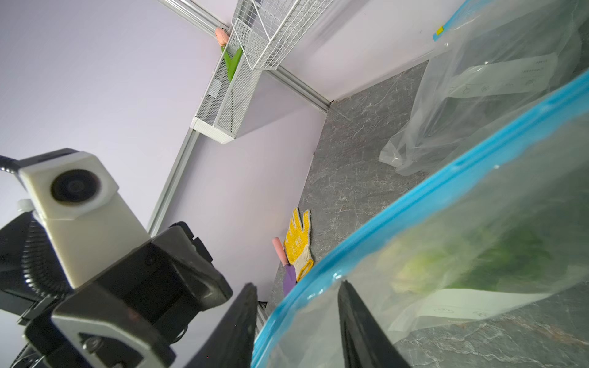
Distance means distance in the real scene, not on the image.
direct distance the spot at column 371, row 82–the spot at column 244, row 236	590 millimetres
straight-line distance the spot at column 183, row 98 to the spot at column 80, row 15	275 millimetres
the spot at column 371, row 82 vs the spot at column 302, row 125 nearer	the spot at column 371, row 82
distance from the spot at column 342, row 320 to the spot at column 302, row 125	730 millimetres
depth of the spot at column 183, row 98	601 millimetres
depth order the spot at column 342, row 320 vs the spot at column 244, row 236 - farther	the spot at column 244, row 236
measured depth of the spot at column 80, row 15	507 millimetres
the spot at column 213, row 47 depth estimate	638 millimetres
